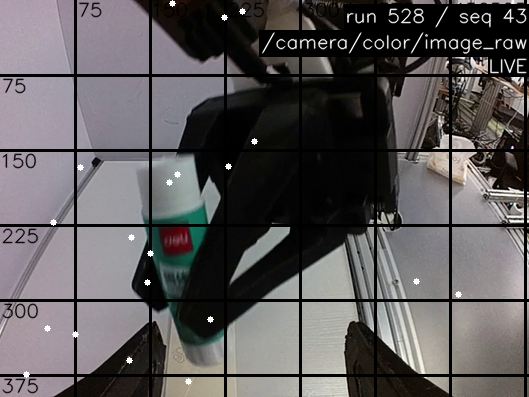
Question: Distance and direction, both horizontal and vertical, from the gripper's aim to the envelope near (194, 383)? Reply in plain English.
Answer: Depth aside, aligning with the envelope near (194, 383) needs a move of 96 millimeters to the left and 332 millimeters down.

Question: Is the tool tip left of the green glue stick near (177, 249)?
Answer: No.

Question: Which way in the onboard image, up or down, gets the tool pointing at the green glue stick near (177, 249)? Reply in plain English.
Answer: In my own camera frame, to point at the green glue stick near (177, 249) I have to go up.

